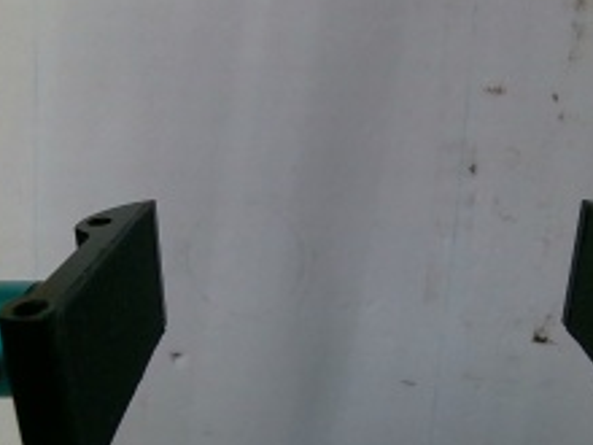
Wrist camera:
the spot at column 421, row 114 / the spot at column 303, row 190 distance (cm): 5.6
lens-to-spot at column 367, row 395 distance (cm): 25.2
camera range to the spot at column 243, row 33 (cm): 23.1
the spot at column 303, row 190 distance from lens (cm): 23.9
